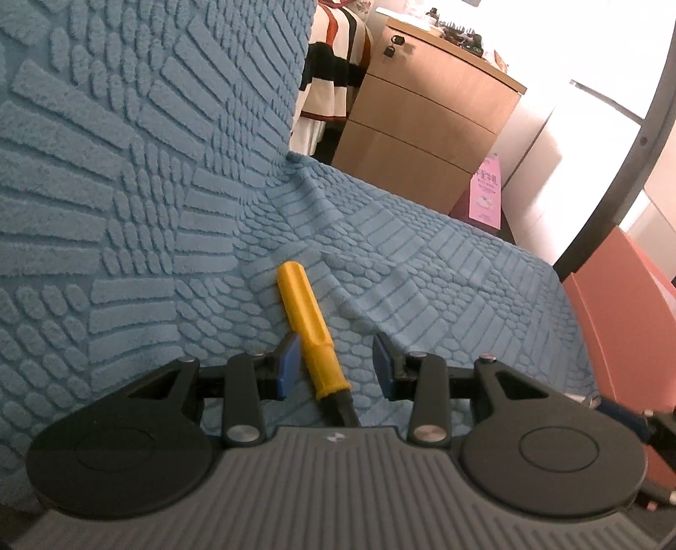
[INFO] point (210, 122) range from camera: 16.9 centimeters
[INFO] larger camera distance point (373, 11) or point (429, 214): point (373, 11)
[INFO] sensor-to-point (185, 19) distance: 10.2 centimeters
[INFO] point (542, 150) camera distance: 112.2 centimeters
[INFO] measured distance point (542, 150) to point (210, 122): 143.7 centimeters
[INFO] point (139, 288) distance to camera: 13.9 centimeters
